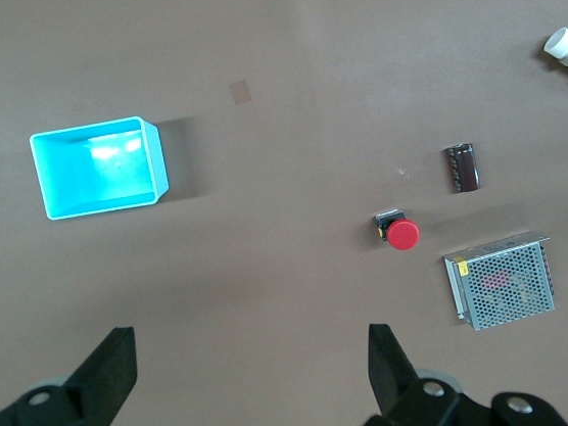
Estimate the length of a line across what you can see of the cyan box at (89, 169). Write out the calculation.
True size ≈ 15.4 cm
Edges: (38, 179), (163, 157)
Apparent size = √((163 - 38)² + (179 - 157)²) = 127 px
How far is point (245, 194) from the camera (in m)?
0.555
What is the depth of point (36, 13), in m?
0.535
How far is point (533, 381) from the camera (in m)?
0.574
